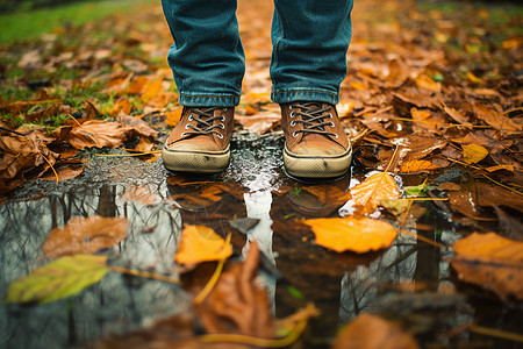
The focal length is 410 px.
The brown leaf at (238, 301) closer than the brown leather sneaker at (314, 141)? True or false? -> True
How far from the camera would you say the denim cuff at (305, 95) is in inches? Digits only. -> 25.7
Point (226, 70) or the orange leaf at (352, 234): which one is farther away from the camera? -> point (226, 70)
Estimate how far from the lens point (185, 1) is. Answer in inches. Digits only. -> 23.6
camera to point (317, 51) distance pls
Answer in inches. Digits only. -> 25.2
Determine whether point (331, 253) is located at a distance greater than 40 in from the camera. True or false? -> False
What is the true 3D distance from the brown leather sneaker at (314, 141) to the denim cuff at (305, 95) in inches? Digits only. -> 3.3
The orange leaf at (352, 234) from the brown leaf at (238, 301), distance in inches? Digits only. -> 6.5
